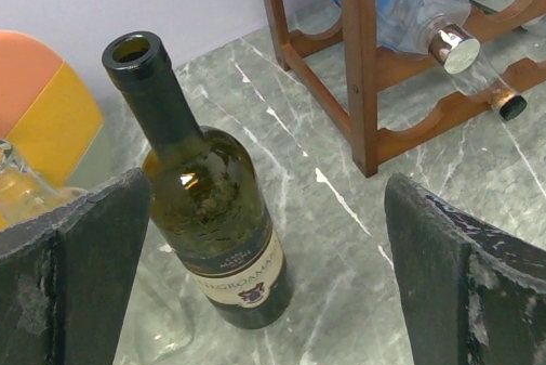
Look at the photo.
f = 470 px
<question>Relative to the hand, does the blue bottle at <420, 8> fall on the left or right?</question>
<answer>right</answer>
<question>How far forward is the blue bottle at <420, 8>, measured from the fingertips along where the gripper points? (Unit: millimeters) Number only.</question>
<answer>222</answer>
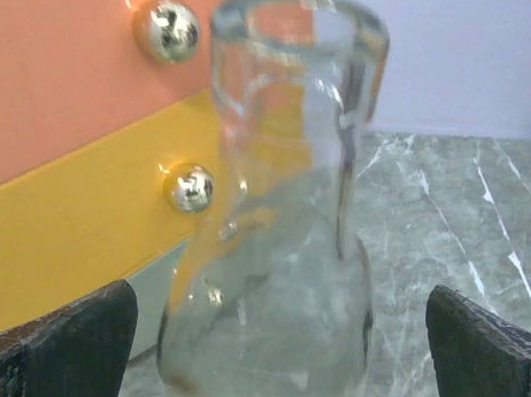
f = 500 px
<question>Relative to the hand, does the white drum at <10, 130> fall on the left or right?</question>
<answer>left</answer>
<question>How far forward is the white drum at <10, 130>, measured from the fingertips along where the gripper points? (Unit: millimeters) Number only.</question>
<answer>43</answer>
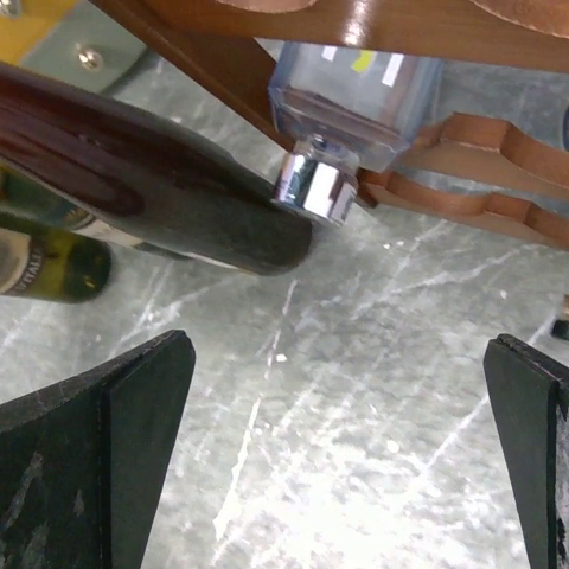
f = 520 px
<question>How far forward is the chrome cap at <320, 184>, measured from the fingertips along where the gripper points? (Unit: millimeters) Number only.</question>
<answer>85</answer>
